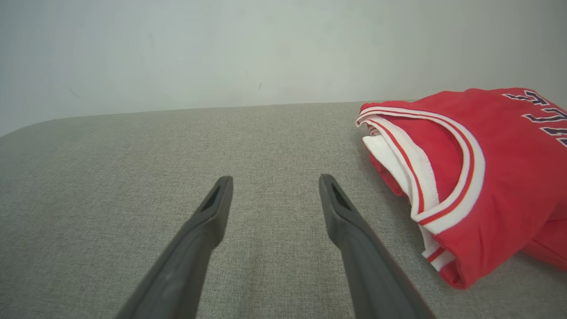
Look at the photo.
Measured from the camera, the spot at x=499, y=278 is 136 mm away.
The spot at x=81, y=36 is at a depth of 441 mm.
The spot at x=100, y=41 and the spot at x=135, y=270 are 521 mm apart.
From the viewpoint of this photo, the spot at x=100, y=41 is 445 mm away.
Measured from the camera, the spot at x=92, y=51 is 456 mm away.
